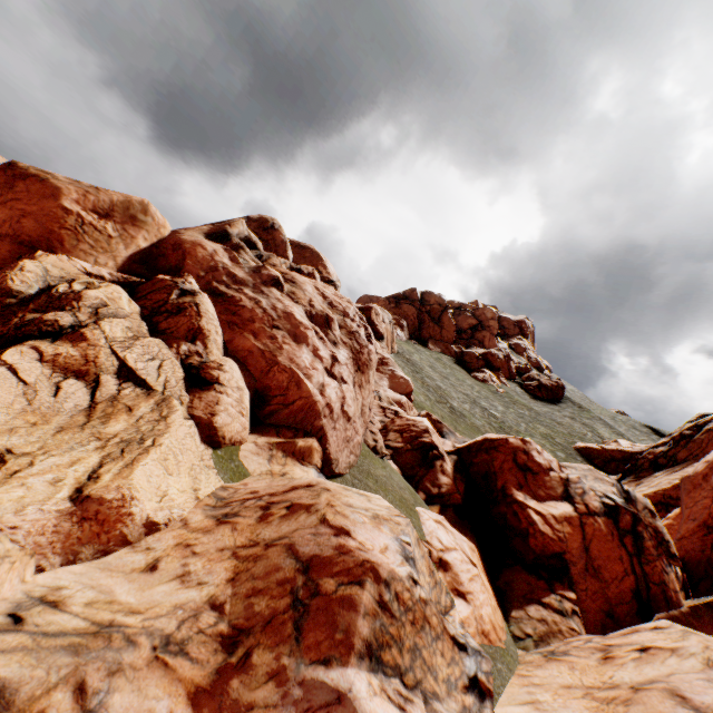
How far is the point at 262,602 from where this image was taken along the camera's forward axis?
4.02 m

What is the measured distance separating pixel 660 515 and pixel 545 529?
2068 cm

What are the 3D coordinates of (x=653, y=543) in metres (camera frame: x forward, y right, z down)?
(13.75, 11.45, 7.20)

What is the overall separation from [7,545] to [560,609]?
13.4m

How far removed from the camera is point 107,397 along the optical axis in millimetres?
6488

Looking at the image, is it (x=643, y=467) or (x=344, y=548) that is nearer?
(x=344, y=548)

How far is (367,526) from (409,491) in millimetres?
7593

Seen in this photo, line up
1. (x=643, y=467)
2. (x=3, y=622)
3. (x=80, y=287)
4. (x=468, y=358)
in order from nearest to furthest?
(x=3, y=622), (x=80, y=287), (x=643, y=467), (x=468, y=358)

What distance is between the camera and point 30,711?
2.72m

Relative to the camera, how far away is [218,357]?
9297 millimetres

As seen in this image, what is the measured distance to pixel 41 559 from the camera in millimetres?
4102

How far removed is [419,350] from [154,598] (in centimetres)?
5559

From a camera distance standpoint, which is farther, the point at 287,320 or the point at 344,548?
the point at 287,320

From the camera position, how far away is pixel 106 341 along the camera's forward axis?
22.4ft

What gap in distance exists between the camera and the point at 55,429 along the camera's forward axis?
17.5 ft

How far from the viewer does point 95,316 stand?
7059 millimetres

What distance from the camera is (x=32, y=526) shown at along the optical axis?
13.2 ft

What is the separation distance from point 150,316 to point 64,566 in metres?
5.92

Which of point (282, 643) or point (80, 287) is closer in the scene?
point (282, 643)

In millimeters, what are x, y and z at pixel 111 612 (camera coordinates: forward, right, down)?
(3713, -2547, 2663)

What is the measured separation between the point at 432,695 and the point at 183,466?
4872 millimetres

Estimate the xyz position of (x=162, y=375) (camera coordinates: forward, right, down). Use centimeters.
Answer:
(761, -415, 42)

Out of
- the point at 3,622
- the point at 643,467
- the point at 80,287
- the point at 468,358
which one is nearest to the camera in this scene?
the point at 3,622
